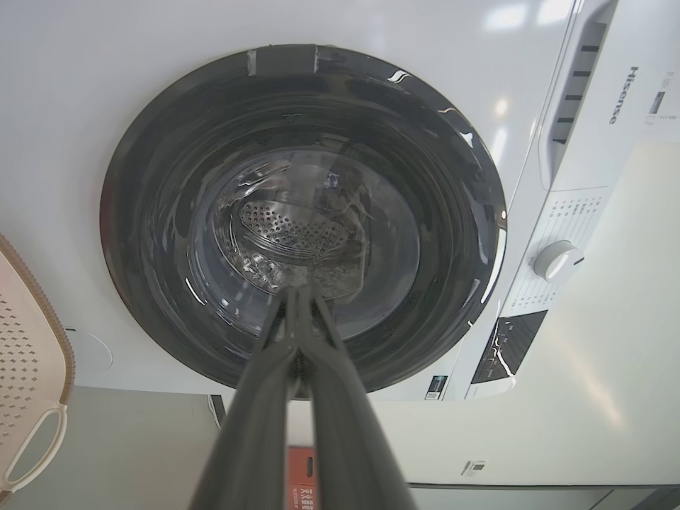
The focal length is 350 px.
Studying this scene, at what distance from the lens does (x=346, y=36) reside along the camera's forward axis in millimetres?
315

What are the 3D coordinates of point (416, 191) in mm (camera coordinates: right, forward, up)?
(86, 400, 72)

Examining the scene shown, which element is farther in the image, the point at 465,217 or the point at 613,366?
the point at 613,366

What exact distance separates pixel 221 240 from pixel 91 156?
7.38 inches

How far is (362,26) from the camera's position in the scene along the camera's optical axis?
31.2 centimetres

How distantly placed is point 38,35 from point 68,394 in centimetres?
45.1

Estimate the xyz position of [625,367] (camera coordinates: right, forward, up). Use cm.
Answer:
(54.6, 70.4, -21.7)

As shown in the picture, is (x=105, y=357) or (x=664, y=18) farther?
(x=105, y=357)

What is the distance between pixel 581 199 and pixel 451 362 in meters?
0.312

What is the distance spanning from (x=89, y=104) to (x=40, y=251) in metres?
0.244

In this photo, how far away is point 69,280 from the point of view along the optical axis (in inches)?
18.35

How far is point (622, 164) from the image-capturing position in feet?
1.397

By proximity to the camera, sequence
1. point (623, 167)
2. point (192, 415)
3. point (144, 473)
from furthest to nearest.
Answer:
point (192, 415) > point (144, 473) > point (623, 167)

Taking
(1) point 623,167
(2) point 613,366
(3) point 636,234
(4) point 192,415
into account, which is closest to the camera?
(1) point 623,167

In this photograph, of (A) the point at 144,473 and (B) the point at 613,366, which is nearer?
(B) the point at 613,366

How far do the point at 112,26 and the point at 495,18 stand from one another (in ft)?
1.199

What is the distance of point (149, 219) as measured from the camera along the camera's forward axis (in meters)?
0.390

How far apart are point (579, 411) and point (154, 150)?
95.2 cm

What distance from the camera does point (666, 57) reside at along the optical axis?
0.359 metres

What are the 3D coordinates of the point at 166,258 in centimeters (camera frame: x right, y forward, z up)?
(-22.6, 42.8, -0.4)

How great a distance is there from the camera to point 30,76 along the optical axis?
12.42 inches

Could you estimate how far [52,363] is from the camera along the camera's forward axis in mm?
446

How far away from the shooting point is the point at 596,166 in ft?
1.385
